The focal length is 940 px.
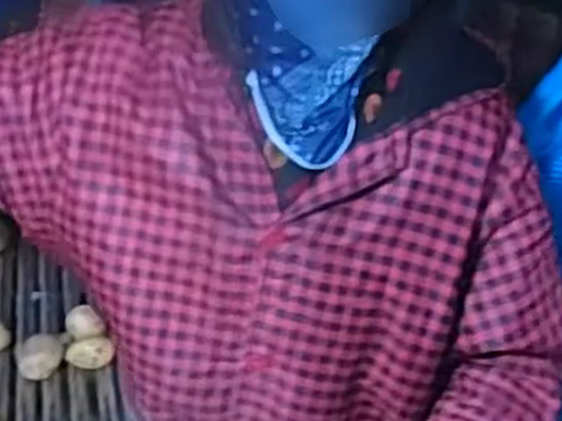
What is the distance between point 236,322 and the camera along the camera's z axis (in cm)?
81.7

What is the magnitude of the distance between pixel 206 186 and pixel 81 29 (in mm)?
187

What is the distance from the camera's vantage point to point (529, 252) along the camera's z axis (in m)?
0.851

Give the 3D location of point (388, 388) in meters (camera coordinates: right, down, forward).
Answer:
(0.096, 0.160, 0.853)

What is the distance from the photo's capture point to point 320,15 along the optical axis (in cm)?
73.1

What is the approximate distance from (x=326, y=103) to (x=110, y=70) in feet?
0.633

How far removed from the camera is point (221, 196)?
30.89 inches

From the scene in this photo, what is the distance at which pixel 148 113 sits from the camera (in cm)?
78.5

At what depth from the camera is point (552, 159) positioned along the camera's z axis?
1022mm

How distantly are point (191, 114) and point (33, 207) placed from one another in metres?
0.175

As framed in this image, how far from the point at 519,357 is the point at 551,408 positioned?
2.09 inches

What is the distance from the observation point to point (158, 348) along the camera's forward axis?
0.832 meters

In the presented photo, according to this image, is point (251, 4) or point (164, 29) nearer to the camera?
point (251, 4)

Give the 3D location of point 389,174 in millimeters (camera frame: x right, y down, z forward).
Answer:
(89, -30, 781)

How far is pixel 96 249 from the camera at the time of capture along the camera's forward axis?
821 millimetres

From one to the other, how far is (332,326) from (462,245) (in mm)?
130

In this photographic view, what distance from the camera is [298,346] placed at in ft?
2.689

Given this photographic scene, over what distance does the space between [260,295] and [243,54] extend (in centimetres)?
20.5

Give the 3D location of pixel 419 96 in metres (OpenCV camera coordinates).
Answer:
(0.115, -0.096, 0.792)

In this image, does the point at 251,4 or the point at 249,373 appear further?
the point at 249,373

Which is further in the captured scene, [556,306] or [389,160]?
[556,306]
